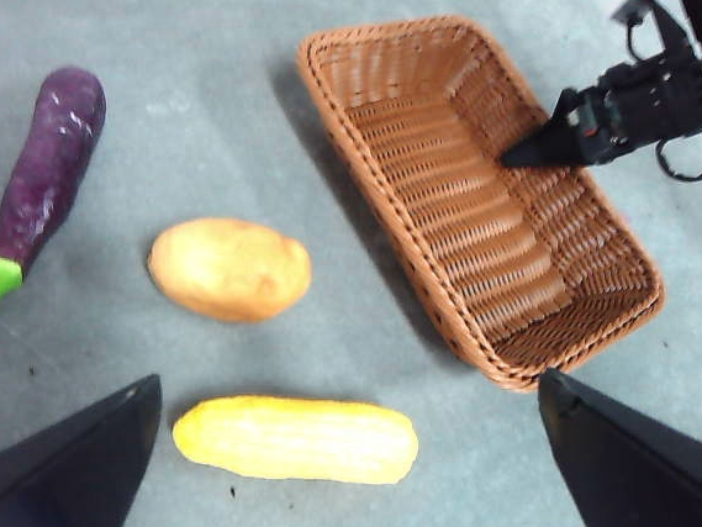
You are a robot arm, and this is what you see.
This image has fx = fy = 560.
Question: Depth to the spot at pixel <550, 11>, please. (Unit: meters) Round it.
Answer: 0.70

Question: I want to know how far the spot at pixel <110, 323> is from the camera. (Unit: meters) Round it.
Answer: 0.33

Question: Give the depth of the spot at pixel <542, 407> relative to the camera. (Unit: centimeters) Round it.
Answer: 13

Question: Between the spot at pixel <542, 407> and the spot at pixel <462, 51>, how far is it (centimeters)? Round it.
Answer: 44

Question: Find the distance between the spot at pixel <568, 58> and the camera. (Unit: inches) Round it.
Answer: 26

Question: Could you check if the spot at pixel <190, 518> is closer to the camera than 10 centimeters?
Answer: No.

